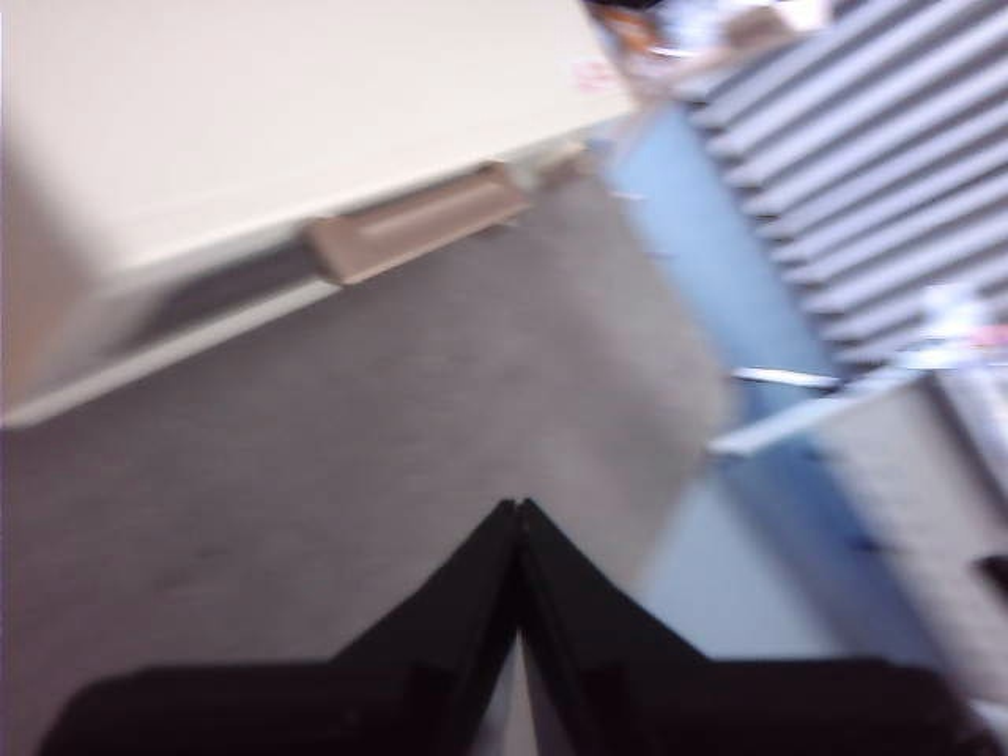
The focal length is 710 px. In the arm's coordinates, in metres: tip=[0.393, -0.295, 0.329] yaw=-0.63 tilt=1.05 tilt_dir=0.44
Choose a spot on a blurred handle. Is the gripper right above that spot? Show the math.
Blurred handle: pixel (413, 227)
Going straight down, the gripper lands at: (95, 693)
Error right in the picture: about 0.035 m
Error up in the picture: about 0.167 m
Picture right, in the arm's axes = (cos(yaw), sin(yaw)) = (cos(-0.63), sin(-0.63)) = (0.808, -0.589)
Picture up, in the arm's axes = (-sin(yaw), cos(yaw)) = (0.589, 0.808)
Move = error right * picture right + error up * picture up = 0.035 * (0.808, -0.589) + 0.167 * (0.589, 0.808) = (0.127, 0.114) m
Target = tip + move = (0.393, -0.295) + (0.127, 0.114) = (0.520, -0.181) m
Distance to move = sqrt(0.127^2 + 0.114^2) = 0.171 m
Lined up (within 0.02 m)? 0.171 >= 0.02, so no
